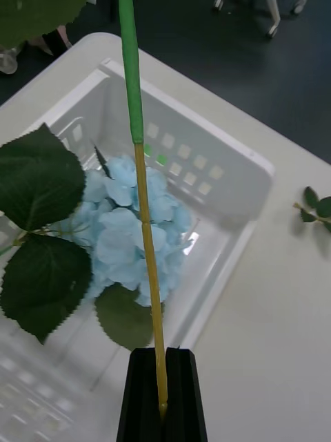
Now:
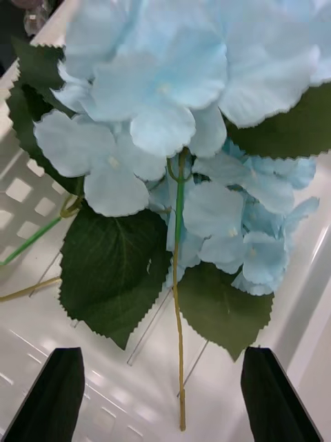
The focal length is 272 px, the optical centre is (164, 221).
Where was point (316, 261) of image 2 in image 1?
[202, 289]
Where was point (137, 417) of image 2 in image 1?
[56, 407]
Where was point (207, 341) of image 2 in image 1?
[118, 346]
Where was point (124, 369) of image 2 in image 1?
[50, 369]
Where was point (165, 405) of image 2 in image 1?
[81, 397]
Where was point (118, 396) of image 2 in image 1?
[42, 391]
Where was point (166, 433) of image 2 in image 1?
[79, 420]
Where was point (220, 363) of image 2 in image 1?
[126, 364]
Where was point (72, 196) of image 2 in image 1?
[22, 231]
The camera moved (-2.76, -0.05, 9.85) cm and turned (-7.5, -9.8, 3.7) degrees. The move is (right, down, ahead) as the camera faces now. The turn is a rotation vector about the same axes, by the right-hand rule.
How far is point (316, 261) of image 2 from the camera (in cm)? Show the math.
Match in image 1: (202, 289)
Lens distortion: small
Corrected for the turn = (202, 289) rotated by (7.5, 9.8, -3.7) degrees = (253, 250)
Shift in x = 253 − 316 = -63 px
Pixels from centre = 253 − 164 = 89 px
Depth = (focal length × move right − pixels from centre × move ahead) / shift = (272 × (-2.76) − 89 × 9.85) / (-63) = (-750.72 − 876.65) / (-63) = -1627.37 / (-63) = 25.8 cm
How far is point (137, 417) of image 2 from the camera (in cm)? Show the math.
Match in image 1: (56, 407)
Lens distortion: too large to triangulate
Estimated depth ≈ 22.4 cm
